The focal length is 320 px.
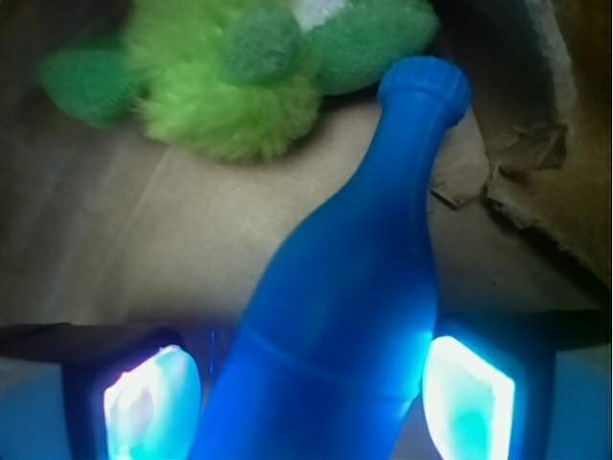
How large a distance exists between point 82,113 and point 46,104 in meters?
0.025

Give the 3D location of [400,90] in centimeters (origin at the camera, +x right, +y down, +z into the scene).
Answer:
(2.4, -3.1, 6.7)

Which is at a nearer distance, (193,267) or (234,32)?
(234,32)

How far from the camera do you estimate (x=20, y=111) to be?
72 millimetres

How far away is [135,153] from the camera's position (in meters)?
0.084

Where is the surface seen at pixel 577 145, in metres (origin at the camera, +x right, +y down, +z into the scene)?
(0.074, -0.023, 0.075)

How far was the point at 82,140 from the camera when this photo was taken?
0.268 feet

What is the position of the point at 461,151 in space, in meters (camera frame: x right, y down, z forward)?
(0.043, -0.021, 0.077)

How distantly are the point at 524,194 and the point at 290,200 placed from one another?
0.056m

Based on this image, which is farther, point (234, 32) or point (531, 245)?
point (531, 245)

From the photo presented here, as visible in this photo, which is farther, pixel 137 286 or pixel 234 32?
pixel 137 286

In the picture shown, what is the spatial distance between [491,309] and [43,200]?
0.119 meters

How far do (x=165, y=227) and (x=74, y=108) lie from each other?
0.034 metres

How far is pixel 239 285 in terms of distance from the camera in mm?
80

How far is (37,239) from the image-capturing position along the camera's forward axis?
0.081 metres

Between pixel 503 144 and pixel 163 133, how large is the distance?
75mm

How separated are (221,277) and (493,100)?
0.250 ft

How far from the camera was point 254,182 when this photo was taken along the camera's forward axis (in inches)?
3.24

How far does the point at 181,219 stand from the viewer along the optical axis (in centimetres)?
8.3

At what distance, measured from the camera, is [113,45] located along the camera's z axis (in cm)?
5.8

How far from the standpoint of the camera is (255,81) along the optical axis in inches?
2.12
